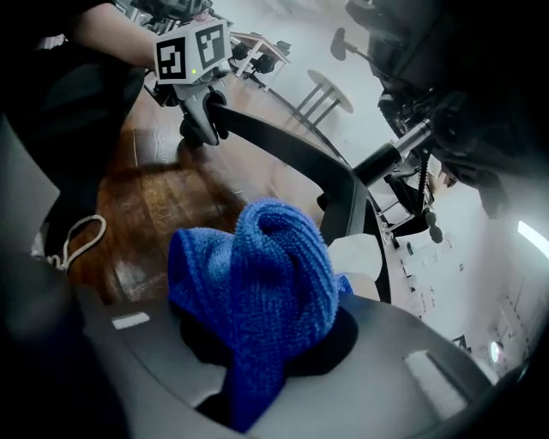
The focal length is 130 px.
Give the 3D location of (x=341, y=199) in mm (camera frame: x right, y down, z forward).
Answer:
(112, -28, 192)

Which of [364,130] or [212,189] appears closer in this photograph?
[212,189]

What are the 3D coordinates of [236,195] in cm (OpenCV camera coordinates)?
(-6.9, -4.0, 24.6)

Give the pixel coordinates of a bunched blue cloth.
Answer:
(266, 266)

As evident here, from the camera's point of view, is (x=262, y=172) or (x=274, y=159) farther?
(x=274, y=159)

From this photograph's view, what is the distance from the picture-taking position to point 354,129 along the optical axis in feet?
6.05

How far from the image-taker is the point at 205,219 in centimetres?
18.4

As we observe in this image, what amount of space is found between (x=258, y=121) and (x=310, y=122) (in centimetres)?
264.4

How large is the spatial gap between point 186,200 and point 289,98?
10.014 feet

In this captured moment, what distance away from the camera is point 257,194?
0.29m

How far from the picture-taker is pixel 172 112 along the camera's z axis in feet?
0.81

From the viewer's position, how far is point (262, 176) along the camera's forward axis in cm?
33.5

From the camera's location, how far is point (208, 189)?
0.698 feet

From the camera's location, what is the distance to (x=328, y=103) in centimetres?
178.9

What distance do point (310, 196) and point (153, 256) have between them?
0.45m

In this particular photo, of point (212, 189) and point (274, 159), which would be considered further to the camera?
point (274, 159)

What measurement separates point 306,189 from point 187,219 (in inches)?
15.62

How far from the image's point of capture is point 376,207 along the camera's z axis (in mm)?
2101
